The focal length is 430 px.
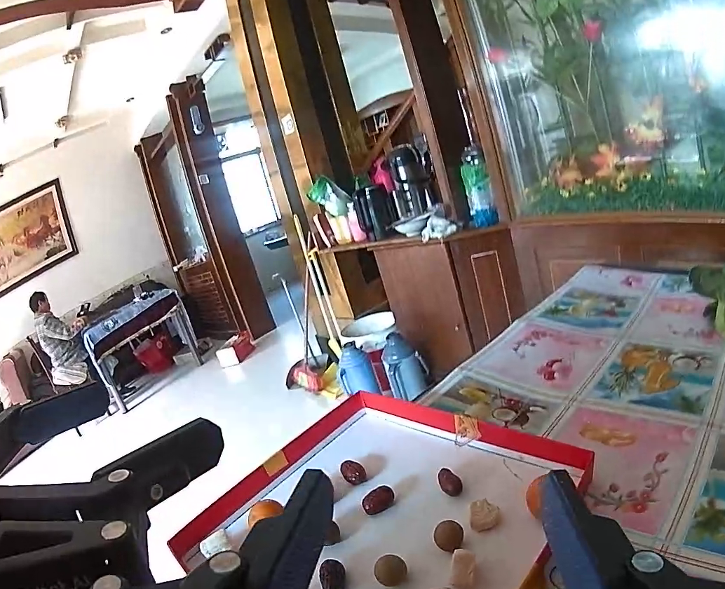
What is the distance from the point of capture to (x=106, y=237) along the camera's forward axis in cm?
427.8

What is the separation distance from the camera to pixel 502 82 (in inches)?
56.27

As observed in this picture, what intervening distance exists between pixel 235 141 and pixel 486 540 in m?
5.468

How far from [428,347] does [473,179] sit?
765 mm

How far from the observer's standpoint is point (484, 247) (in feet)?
5.209

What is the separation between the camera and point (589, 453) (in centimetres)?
27.7

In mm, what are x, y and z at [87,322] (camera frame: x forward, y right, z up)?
(3434, -2581, -137)

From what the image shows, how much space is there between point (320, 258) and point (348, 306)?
304 millimetres

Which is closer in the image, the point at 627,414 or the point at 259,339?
the point at 627,414

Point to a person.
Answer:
[52, 333]

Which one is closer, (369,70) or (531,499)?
(531,499)

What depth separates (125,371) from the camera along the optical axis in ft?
11.925

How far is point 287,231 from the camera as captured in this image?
248.0 centimetres

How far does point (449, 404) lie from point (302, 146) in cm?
196.0

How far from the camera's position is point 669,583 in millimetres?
50

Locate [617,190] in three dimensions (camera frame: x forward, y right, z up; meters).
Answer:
(1.238, 0.825, 0.382)

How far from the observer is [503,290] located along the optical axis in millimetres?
1627

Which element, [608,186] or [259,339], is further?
[259,339]
